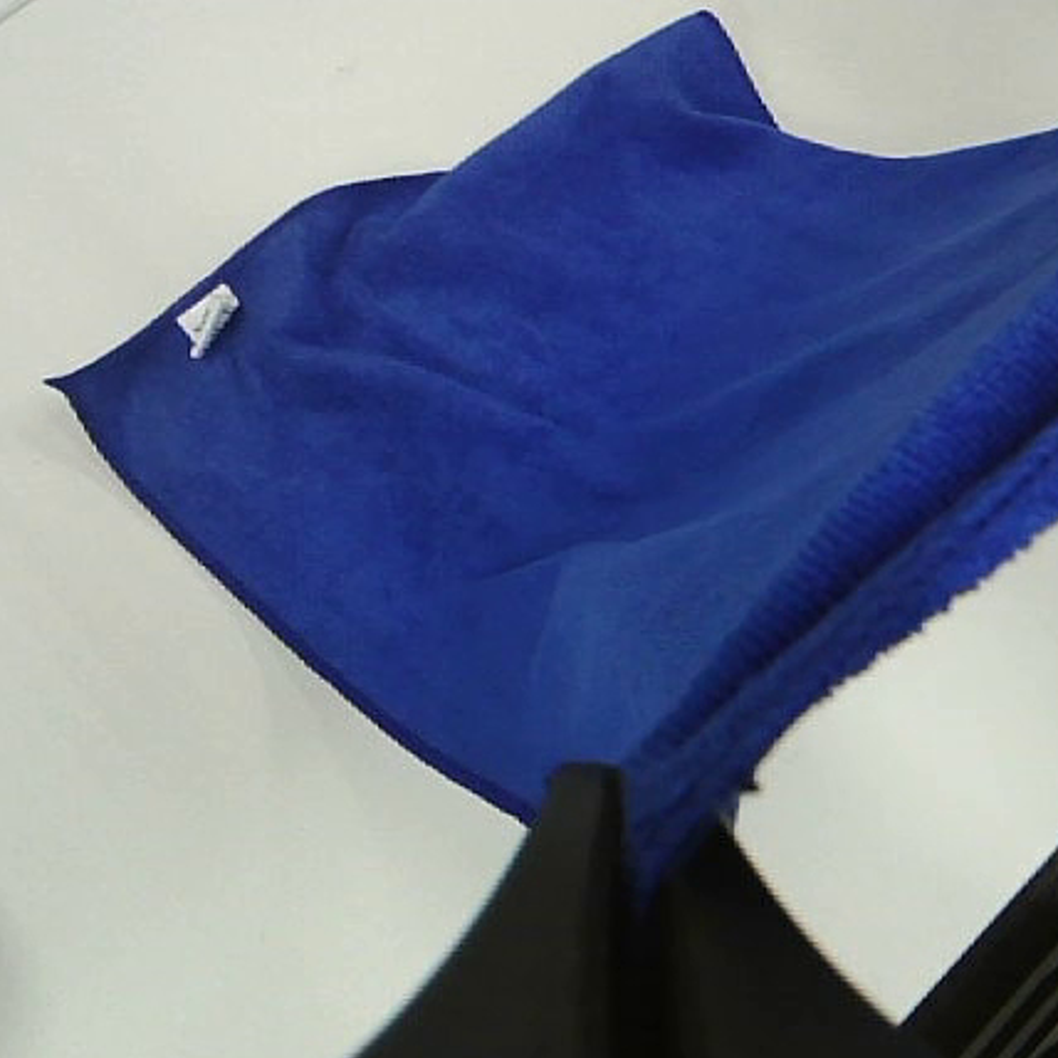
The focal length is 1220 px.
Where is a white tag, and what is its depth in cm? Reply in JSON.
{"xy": [208, 322], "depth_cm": 50.9}
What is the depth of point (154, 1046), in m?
0.433
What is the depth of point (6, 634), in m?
0.475
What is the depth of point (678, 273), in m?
0.508
